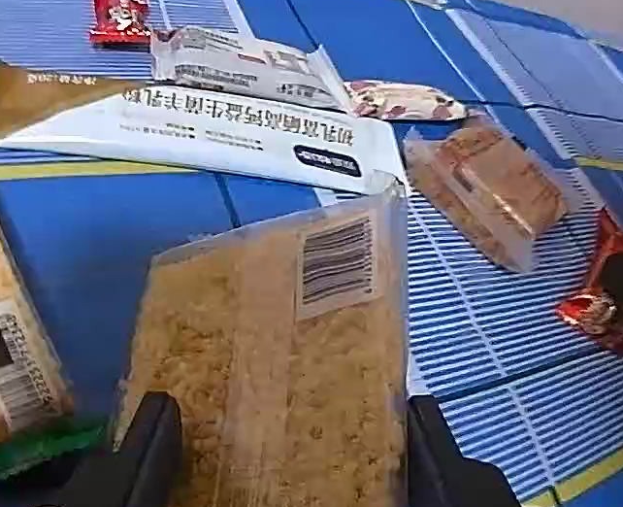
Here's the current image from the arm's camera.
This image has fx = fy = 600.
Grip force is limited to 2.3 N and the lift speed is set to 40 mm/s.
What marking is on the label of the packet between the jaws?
A barcode
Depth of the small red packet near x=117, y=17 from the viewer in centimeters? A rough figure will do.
25 cm
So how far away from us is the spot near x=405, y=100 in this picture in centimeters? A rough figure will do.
27 cm
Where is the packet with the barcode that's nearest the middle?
It is between the two gripper jaws.
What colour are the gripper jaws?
Black
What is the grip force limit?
The grip force limit is 2.3 N.
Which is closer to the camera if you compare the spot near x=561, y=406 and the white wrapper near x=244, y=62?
the spot near x=561, y=406
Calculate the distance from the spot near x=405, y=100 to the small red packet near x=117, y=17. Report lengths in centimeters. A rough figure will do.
14 cm
